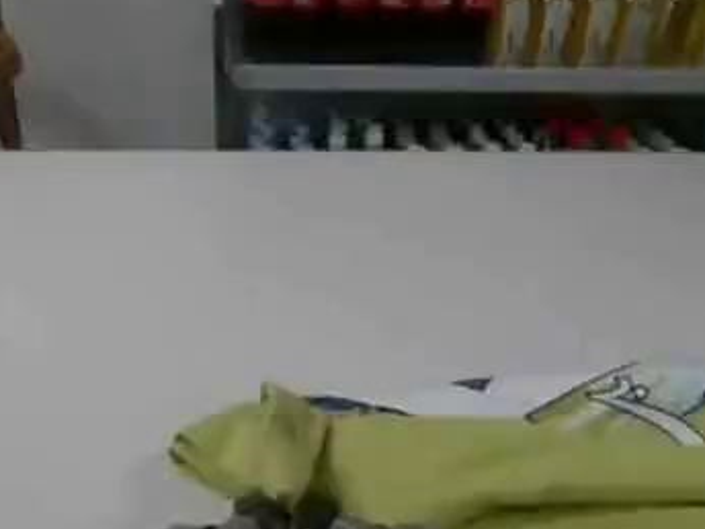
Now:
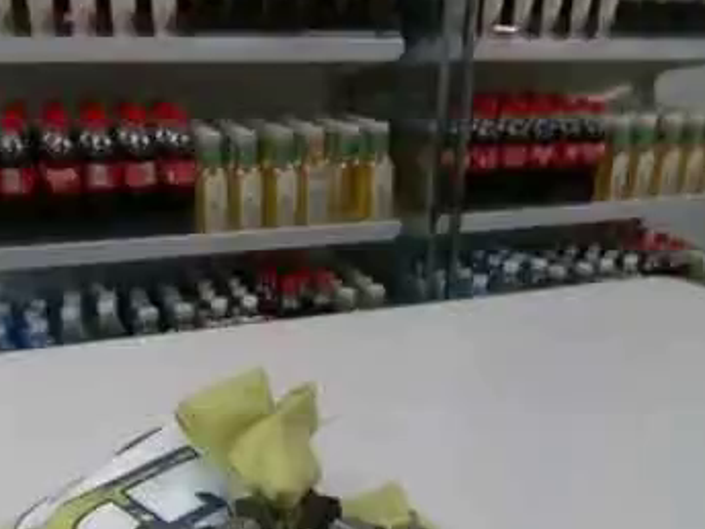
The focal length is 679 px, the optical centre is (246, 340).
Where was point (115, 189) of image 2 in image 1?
[407, 10]
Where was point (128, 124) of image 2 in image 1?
out of view
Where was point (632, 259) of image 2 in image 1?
out of view
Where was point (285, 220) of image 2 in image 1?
[592, 59]
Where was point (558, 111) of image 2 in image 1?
out of view
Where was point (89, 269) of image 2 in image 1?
[357, 99]
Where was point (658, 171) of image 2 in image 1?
out of view
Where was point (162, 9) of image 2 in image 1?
out of view
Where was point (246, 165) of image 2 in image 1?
out of view
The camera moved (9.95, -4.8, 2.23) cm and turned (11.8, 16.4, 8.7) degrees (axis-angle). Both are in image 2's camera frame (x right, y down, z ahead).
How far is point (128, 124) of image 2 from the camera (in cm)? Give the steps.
Match in image 1: out of view, so can't triangulate
Depth ≈ 127.0 cm
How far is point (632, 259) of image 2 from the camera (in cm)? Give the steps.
Match in image 1: out of view, so can't triangulate
Depth ≈ 169.9 cm
